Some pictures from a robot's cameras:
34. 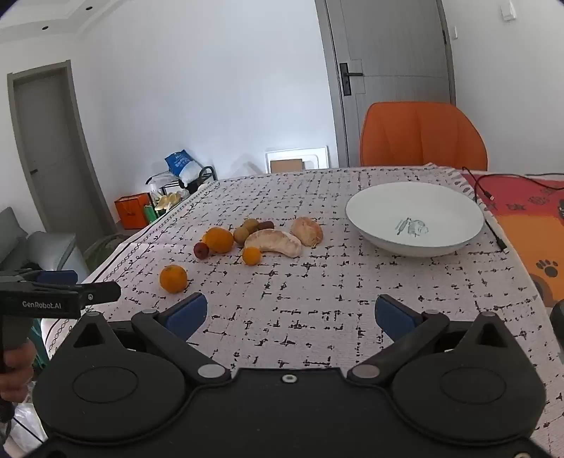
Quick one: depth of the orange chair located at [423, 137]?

0.80 m

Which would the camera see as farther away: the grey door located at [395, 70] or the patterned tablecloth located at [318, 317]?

the grey door

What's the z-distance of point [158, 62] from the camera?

1.65 m

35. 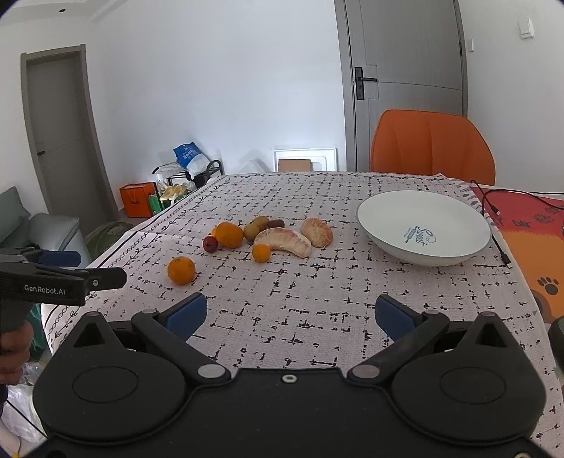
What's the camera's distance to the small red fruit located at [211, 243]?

0.38 m

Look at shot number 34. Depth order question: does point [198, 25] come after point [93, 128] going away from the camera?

no

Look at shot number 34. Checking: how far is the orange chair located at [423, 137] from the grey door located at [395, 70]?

0.98 m

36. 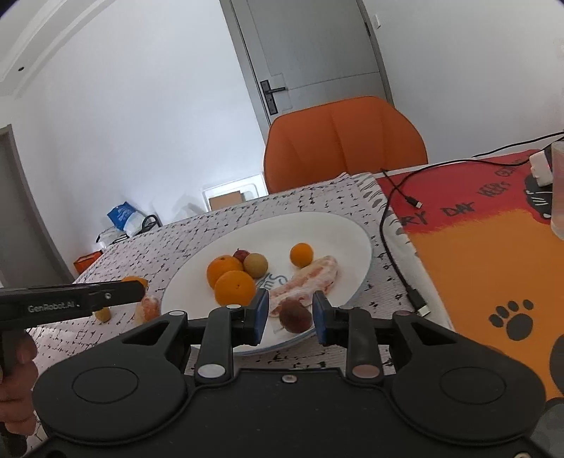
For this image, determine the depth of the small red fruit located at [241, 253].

0.29 m

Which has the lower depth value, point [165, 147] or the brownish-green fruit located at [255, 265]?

the brownish-green fruit located at [255, 265]

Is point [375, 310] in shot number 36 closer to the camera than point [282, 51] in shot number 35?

yes

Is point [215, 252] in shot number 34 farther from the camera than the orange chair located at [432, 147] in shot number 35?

no

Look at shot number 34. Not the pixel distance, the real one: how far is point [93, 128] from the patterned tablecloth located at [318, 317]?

3.02 m

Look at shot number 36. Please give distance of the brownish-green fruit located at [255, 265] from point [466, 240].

0.23 m

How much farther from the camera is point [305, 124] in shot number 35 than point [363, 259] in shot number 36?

1.55 m

